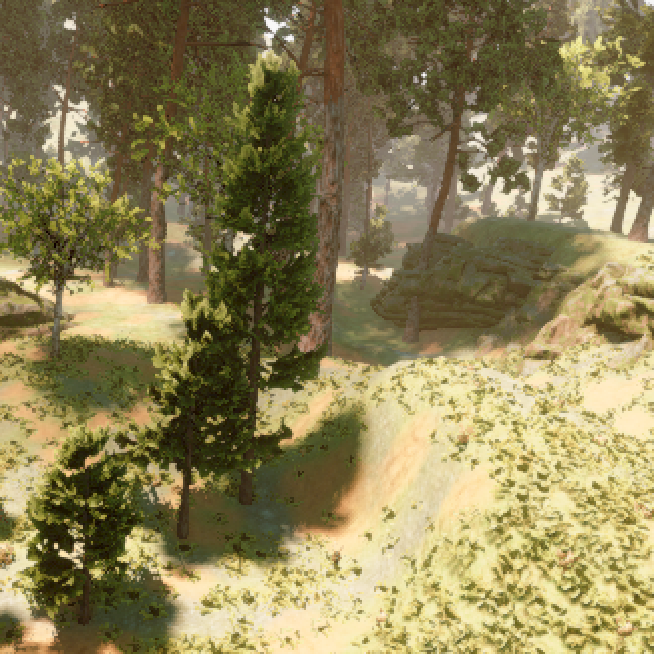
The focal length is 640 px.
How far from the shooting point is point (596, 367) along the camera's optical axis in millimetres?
30312

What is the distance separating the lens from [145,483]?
25.1 meters

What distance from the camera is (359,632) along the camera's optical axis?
64.3 ft

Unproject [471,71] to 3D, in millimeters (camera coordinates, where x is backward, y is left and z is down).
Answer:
(-38187, -8027, -14697)

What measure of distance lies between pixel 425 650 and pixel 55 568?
10.3 metres

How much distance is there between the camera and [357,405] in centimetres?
2687

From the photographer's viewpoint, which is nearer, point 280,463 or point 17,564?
point 17,564

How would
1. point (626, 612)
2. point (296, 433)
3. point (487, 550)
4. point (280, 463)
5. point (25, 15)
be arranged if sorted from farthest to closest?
1. point (25, 15)
2. point (296, 433)
3. point (280, 463)
4. point (487, 550)
5. point (626, 612)

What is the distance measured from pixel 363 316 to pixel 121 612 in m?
34.4

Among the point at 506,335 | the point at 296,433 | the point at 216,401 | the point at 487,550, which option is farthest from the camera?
the point at 506,335

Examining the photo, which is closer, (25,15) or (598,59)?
(598,59)

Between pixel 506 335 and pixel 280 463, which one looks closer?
pixel 280 463

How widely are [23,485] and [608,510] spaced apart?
1949 cm

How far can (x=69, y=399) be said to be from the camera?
1134 inches

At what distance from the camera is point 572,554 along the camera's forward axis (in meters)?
17.9

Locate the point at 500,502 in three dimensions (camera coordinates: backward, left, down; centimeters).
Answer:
(-1978, -489, 510)

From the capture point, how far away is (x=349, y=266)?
6515cm

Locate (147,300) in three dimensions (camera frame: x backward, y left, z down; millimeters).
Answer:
(-45888, 13325, -1928)

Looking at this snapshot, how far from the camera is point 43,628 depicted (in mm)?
17455

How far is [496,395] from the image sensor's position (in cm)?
2323

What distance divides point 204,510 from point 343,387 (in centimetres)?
909

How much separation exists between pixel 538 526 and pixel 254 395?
34.3 feet

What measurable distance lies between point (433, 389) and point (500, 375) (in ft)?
9.11
